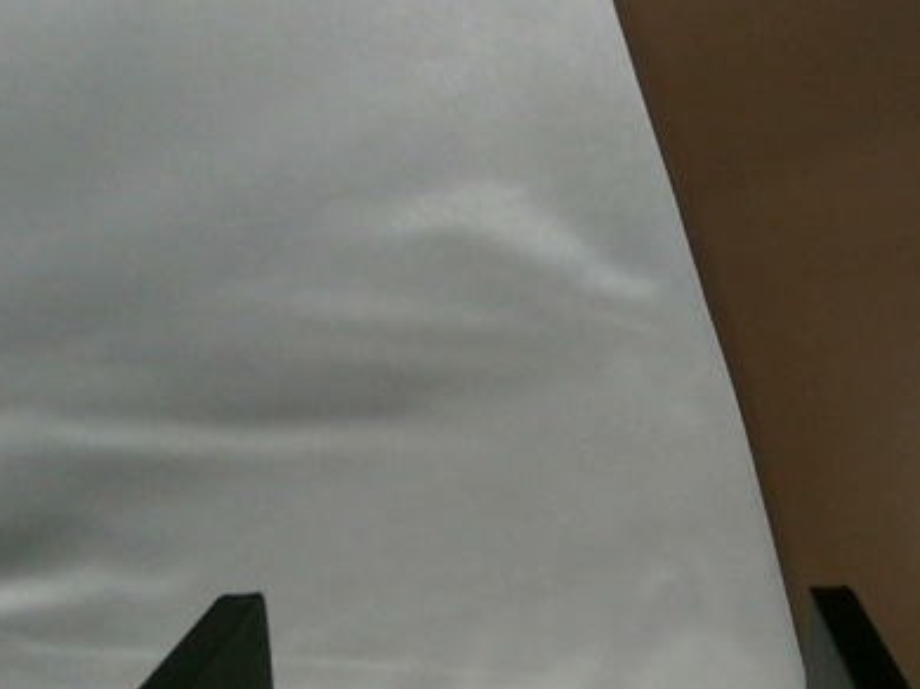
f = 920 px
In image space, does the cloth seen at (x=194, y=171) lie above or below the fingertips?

above

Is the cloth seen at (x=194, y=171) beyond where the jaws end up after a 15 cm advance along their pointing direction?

no

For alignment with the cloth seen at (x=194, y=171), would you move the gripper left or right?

left

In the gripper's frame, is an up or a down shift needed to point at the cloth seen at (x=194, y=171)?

up

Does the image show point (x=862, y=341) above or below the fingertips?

above

